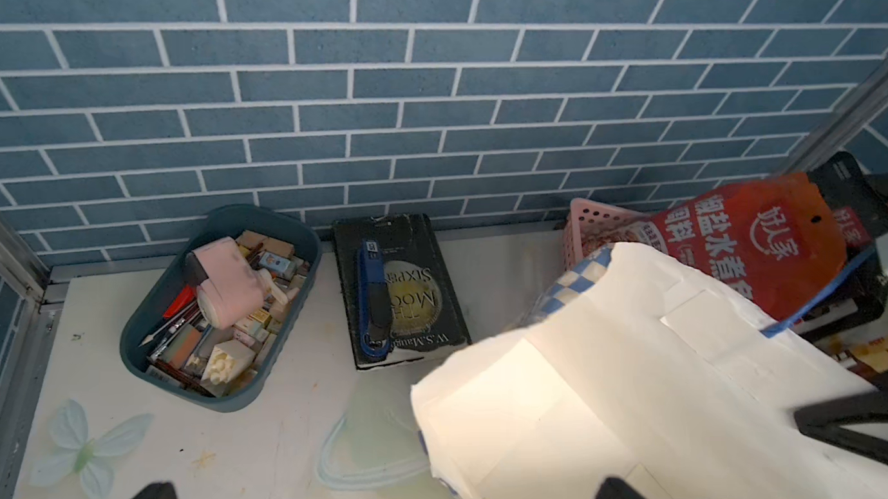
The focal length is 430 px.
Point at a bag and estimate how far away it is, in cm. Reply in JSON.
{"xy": [648, 389], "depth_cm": 30.6}
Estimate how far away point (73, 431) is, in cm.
47.2
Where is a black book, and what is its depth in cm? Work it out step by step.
Pixel: (429, 333)
Edge pixels: (389, 216), (414, 360)
Apparent size = √((414 - 389)² + (360 - 216)²) = 146 px
True size ≈ 20.6 cm
Distance = focal length · true size / apparent size = 430 · 20.6 / 146 = 60.7 cm
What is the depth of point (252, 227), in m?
0.606
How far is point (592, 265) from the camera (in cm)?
28.0
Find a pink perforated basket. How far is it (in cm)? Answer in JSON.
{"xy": [592, 218], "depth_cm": 65.0}
